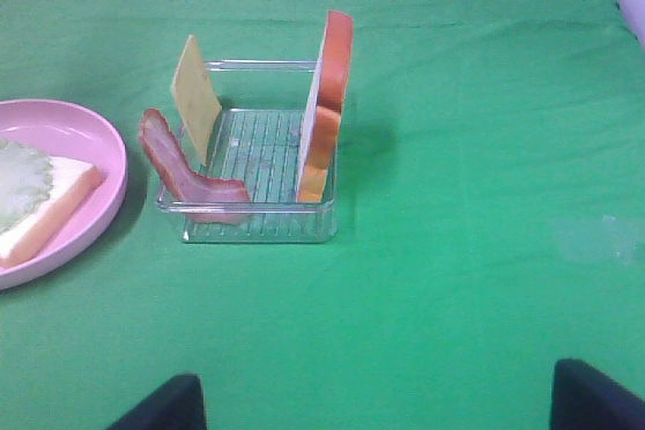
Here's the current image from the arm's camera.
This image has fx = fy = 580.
[request] Left or right: where is the bacon strip near [188, 185] relative to the jaws?
[reply] left
[request] gripper to the cheese slice near [75, 178]: go left or go right?
[reply] left
[request] What forward advance puts the fingertips level with the cheese slice near [75, 178], in m? Digits only.
[reply] 0.368
